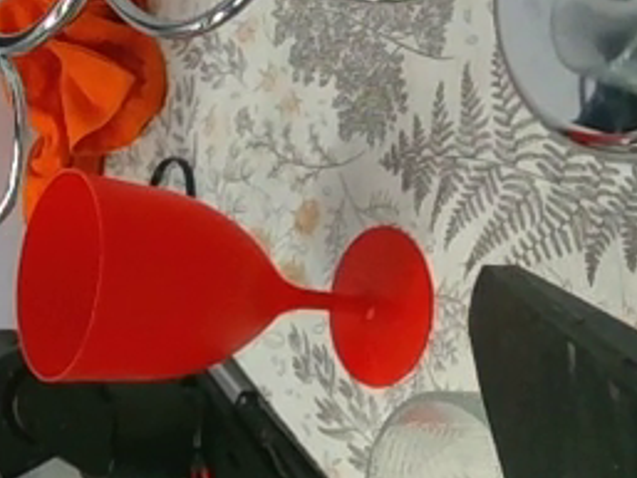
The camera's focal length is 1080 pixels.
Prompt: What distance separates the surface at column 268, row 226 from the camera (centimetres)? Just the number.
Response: 60.1

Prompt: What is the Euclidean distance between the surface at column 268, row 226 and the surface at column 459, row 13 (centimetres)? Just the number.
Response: 17.3

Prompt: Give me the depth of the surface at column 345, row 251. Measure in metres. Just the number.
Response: 0.539

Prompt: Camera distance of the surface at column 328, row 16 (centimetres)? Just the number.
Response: 57.4

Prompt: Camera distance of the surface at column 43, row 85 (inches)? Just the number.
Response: 30.3

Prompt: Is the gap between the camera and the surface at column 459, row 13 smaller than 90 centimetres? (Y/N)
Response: Y

